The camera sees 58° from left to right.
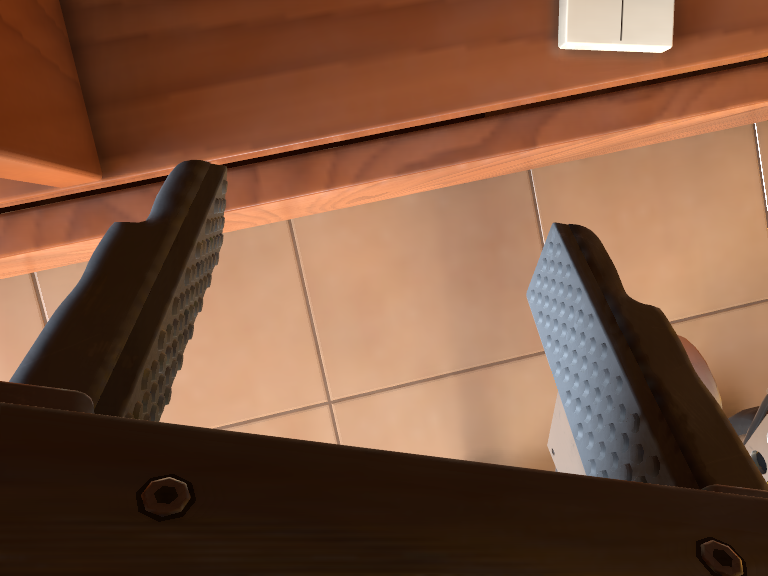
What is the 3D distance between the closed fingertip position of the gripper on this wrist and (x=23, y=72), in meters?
0.131

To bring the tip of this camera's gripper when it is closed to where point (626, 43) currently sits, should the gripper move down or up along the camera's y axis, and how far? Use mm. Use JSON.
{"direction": "up", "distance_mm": 87}

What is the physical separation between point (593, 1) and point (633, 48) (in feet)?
0.084

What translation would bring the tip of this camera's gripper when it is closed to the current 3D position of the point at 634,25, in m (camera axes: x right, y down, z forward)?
(0.101, -0.094, 0.128)

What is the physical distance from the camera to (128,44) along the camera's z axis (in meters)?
0.267

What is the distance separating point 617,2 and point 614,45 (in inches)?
0.66

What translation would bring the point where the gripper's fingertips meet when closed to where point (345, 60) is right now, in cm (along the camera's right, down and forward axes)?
(-1.6, -7.9, 12.5)

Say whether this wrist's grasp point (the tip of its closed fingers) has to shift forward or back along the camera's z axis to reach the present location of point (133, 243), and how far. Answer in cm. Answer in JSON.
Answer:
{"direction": "back", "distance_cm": 4.2}

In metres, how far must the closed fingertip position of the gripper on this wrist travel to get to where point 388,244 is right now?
0.773

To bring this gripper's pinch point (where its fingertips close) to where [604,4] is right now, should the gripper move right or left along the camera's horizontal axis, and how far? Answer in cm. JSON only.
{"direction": "right", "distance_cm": 8.8}

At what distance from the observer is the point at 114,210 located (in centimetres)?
28.8

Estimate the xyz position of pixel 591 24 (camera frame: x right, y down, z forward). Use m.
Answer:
(0.083, -0.106, 0.278)

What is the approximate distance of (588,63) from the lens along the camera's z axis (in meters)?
0.288

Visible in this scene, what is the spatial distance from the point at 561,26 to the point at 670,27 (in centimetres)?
4.4

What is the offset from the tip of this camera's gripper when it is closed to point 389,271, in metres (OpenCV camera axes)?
(0.007, -0.010, 0.775)

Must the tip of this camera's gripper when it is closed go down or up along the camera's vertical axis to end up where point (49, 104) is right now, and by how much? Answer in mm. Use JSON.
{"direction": "up", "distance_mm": 47}

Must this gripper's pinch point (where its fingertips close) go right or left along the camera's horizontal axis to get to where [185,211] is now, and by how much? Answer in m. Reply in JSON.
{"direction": "left", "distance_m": 0.036}

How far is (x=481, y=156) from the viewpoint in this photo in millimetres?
304

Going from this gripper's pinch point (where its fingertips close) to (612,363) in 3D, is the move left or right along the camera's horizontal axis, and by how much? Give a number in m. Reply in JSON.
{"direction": "right", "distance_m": 0.037}

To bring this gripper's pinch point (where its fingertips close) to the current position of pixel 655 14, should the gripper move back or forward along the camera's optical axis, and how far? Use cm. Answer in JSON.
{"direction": "forward", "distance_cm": 12.8}
